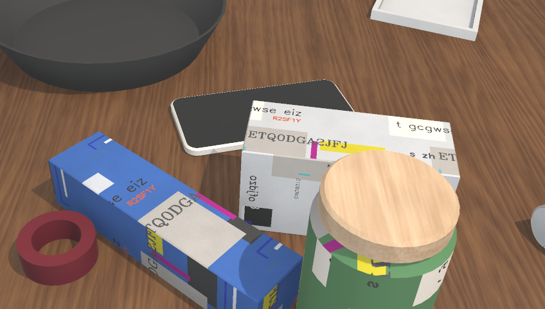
Prompt: Would the spot at pixel x=108, y=174 be more than 750 mm from the camera in this shot? Format: JSON
Response: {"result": false}

Prompt: How far does the camera sit from the jar at x=378, y=234 (millimetres)? Format: JSON
Response: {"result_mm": 294}

Prompt: Quick one: depth of the box at x=175, y=228 (millimetres)? Format: JSON
Response: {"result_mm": 405}

Prompt: How distant is the jar at x=378, y=234 from the spot at pixel x=369, y=143 (millimetres)? Format: JSON
Response: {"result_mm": 151}

Prompt: How far away does the spot at pixel x=204, y=23 sit from the point where this was shot (millimetres)? Format: JSON
Response: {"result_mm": 673}

Prompt: Of the spot at pixel x=369, y=143 and the spot at pixel x=374, y=107, which is a longer way from the camera? Format: JSON
Response: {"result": "spot at pixel x=374, y=107"}

Prompt: What's the camera's distance to the spot at pixel x=271, y=113 (millimetres)? Format: JSON
Response: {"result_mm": 456}

Prompt: Depth of the spot at pixel x=63, y=272 from the viewer (millimetres)? Format: JSON
Response: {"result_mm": 412}

